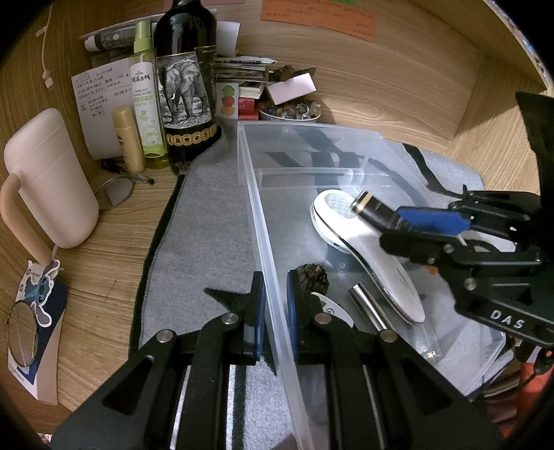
**Which one's further back, the spot at pixel (334, 339) or the spot at pixel (250, 132)?**
the spot at pixel (250, 132)

**Give the 3D distance separating the spot at pixel (334, 339) and the spot at pixel (427, 253). Round it. Say it as you would aloud.**
eight centimetres

**The spot at pixel (394, 165) — depth? Round it. Say it as you would aloud.**
twenty centimetres

**How far do you reckon the spot at pixel (394, 165) is from the spot at pixel (250, 92)? Round it. Say it as you would aloud.**
twenty-one centimetres

